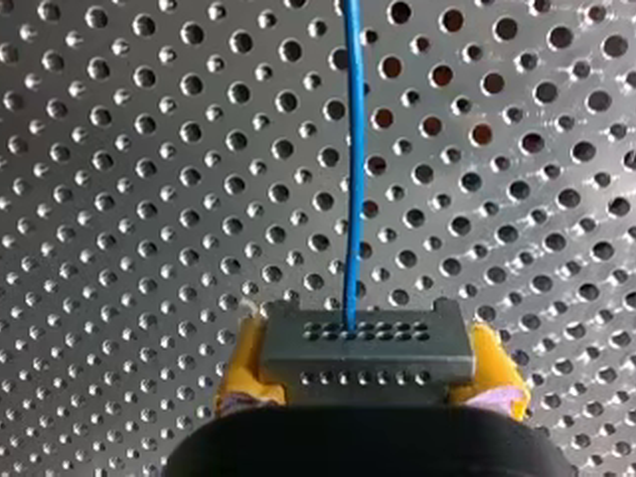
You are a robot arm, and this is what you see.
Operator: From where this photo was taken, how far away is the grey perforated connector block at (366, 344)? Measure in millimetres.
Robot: 118 mm.
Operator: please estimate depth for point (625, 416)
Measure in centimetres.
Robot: 27.5 cm.
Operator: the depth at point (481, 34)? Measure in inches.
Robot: 8.8 in.
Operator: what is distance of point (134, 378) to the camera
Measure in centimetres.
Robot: 32.2 cm.
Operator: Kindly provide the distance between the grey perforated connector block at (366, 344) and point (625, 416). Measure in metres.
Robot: 0.217 m.
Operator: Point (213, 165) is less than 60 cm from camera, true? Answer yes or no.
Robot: Yes.
